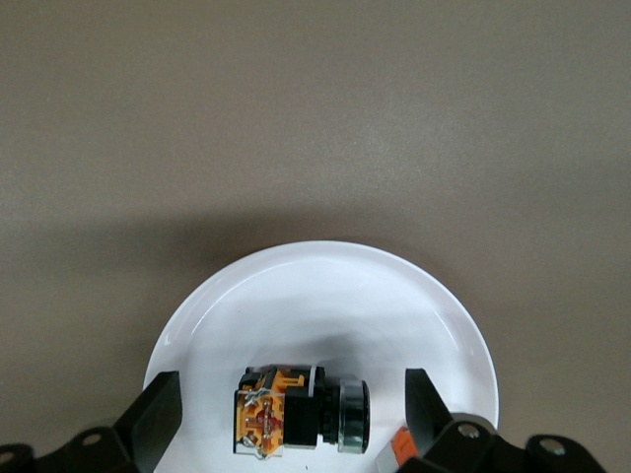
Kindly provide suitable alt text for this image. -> An electrical switch component rests on a white plate between two black gripper fingers.
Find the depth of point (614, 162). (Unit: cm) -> The depth of point (614, 162) is 20.5cm.
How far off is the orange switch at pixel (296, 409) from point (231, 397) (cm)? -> A straight line from point (231, 397) to the orange switch at pixel (296, 409) would be 4.6cm long.
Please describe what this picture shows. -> The picture shows a black and orange push-button switch component lying on a round white plate, with an orange and white object partly visible near the right-hand one of two black gripper fingers, all against a plain greyish-brown surface.
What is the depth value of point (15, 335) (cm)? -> The z-distance from the camera to point (15, 335) is 20.6cm.
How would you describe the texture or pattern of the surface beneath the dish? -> The surface is a plain greyish-brown with a smooth, slightly speckled appearance and no distinct pattern.
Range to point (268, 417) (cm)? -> Measured from the camera, point (268, 417) is 18.6cm away.
